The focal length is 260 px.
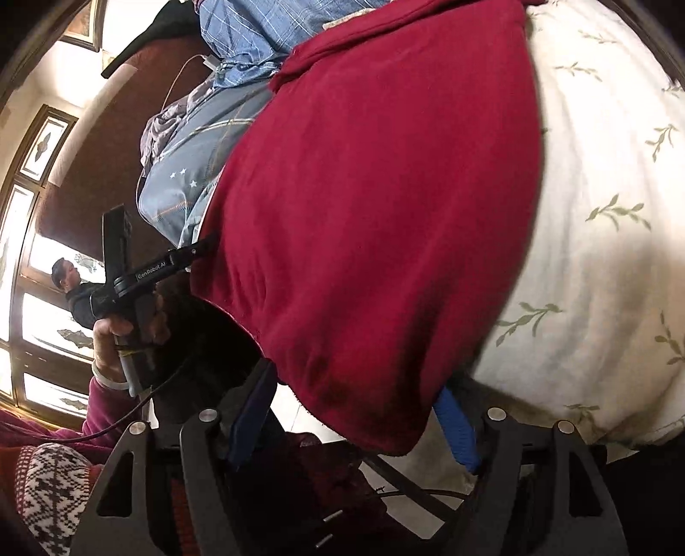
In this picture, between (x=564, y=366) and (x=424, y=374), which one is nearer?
(x=564, y=366)

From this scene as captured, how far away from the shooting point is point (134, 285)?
0.212m

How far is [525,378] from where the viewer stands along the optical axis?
0.248ft

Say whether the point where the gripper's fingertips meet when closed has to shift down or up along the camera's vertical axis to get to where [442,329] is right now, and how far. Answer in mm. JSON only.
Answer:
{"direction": "up", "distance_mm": 21}

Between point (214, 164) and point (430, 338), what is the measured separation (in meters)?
0.544

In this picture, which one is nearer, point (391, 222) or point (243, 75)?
point (391, 222)

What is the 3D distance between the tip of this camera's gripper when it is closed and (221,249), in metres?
0.213

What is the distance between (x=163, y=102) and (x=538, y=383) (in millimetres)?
994

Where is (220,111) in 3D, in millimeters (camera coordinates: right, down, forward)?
(-292, -422, 462)

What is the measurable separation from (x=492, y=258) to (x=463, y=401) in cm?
5.2

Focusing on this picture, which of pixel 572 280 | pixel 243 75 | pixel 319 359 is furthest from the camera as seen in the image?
pixel 243 75

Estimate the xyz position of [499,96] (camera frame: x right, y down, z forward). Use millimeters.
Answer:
(67, -85, 77)

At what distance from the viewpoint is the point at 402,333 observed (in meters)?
0.107

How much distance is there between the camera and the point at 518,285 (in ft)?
0.255

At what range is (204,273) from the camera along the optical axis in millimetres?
277

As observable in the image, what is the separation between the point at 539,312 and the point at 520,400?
0.116 ft

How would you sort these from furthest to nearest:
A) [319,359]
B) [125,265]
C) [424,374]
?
[125,265] → [319,359] → [424,374]

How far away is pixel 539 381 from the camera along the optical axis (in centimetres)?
7.1

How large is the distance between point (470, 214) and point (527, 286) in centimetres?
3.3

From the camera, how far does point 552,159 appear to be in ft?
0.217

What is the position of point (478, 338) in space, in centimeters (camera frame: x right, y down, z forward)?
(5.0, 1.8, 9.0)

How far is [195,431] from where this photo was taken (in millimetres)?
64

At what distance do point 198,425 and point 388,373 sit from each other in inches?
3.10

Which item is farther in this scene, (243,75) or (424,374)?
(243,75)

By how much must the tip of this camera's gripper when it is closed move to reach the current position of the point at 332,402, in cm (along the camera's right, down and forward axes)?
(-0.8, 2.3, 0.3)

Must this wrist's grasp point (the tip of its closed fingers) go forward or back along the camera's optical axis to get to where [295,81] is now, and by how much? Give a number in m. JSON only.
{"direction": "forward", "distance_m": 0.137}

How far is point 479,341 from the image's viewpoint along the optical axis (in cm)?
9.1
